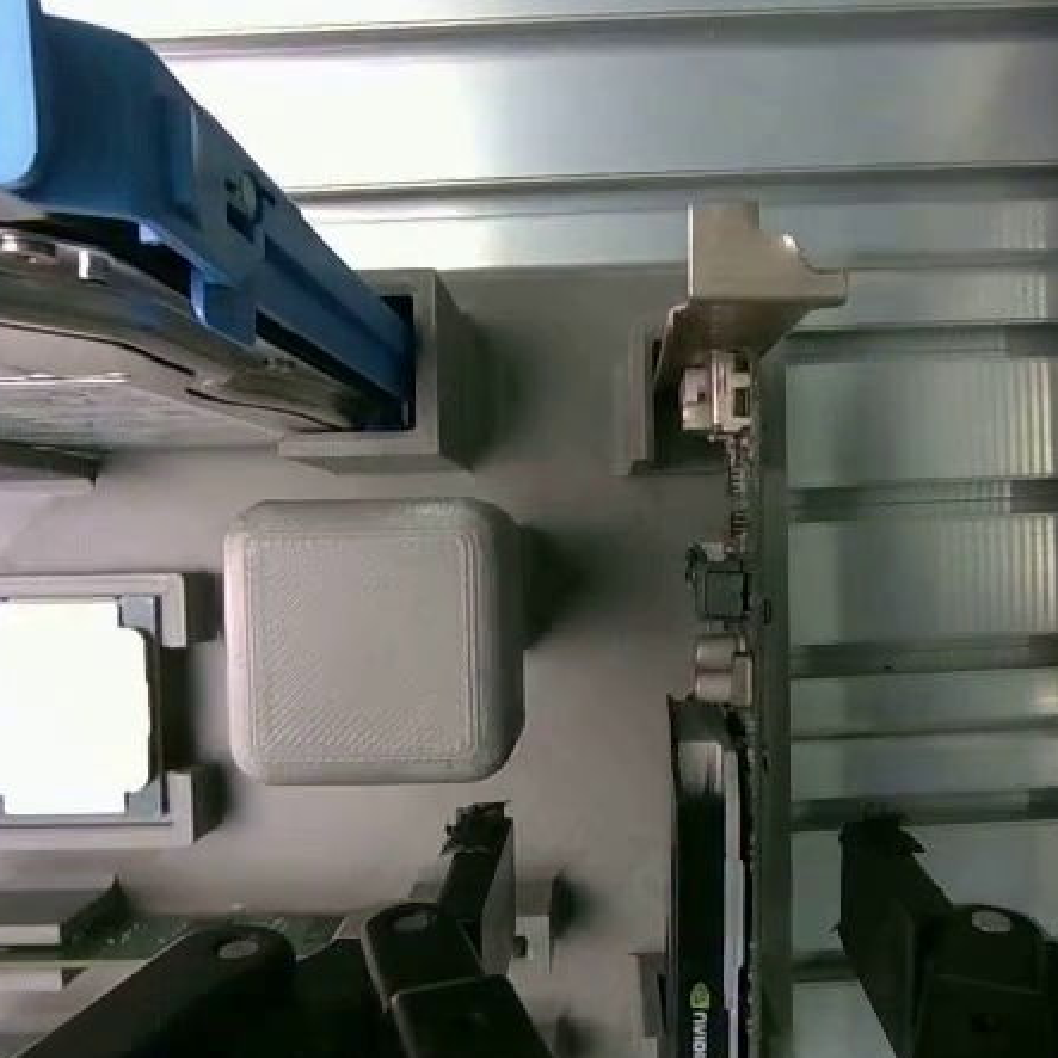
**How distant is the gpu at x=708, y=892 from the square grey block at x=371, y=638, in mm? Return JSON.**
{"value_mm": 92}

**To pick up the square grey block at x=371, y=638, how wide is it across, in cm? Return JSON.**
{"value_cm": 3.0}

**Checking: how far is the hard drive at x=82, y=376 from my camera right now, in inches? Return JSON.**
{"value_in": 5.0}

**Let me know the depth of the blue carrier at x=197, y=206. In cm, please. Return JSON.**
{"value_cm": 9.2}

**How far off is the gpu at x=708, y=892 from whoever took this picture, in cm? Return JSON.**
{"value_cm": 16.0}

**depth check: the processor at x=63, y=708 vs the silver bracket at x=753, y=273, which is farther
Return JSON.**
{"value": "processor"}

